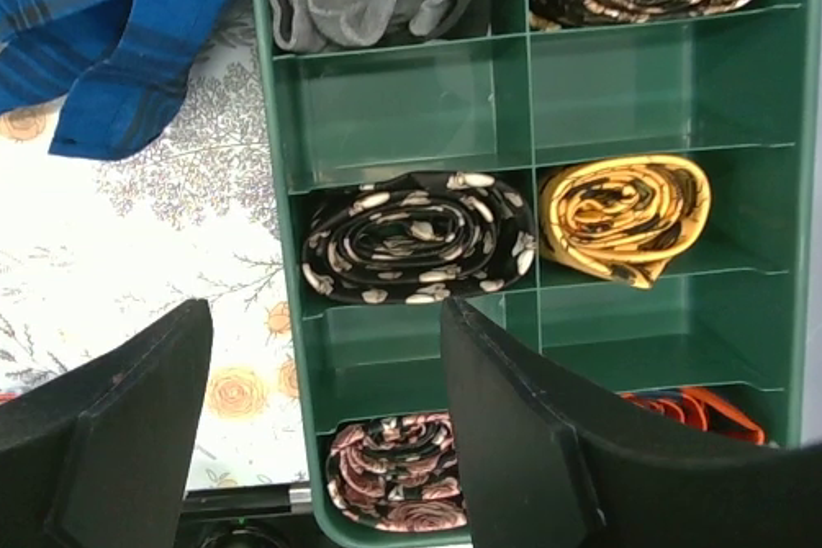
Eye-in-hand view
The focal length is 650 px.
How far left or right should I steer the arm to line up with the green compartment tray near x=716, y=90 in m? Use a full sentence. The lateral move that lines the hand up with the green compartment tray is 0.200 m to the right.
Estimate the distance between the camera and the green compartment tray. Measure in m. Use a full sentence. The camera sees the green compartment tray at a depth of 0.330 m.
